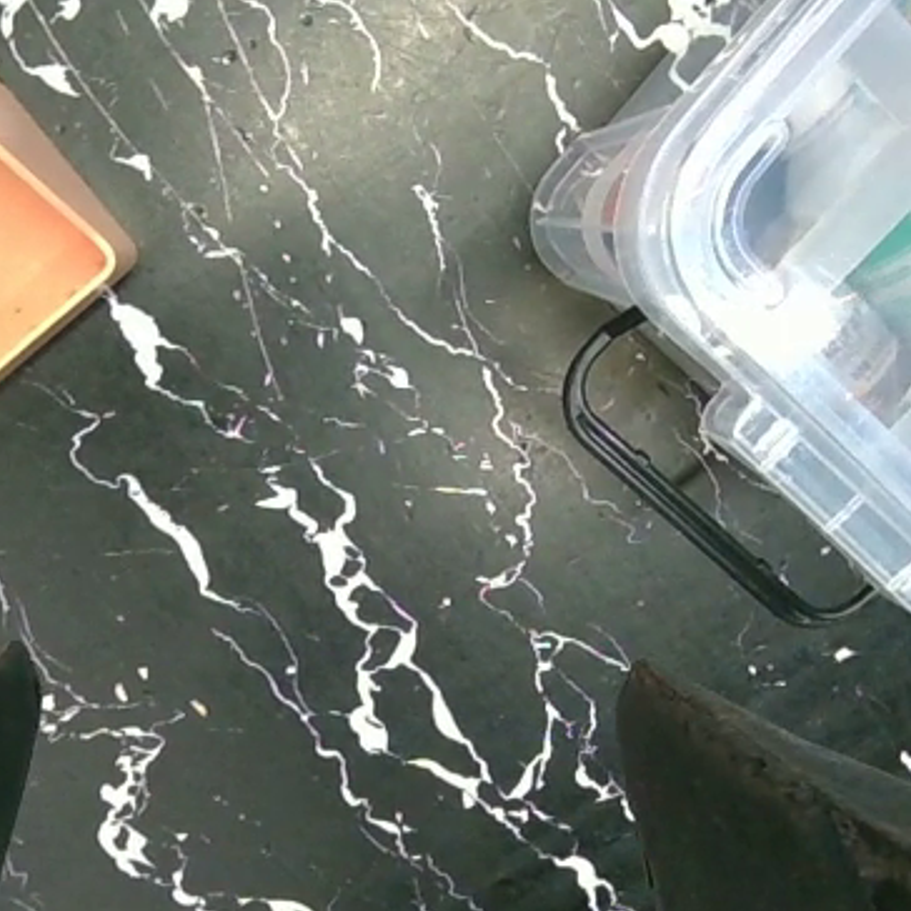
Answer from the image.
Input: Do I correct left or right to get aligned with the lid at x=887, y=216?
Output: right
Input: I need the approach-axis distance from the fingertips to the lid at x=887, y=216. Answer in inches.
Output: 3.5
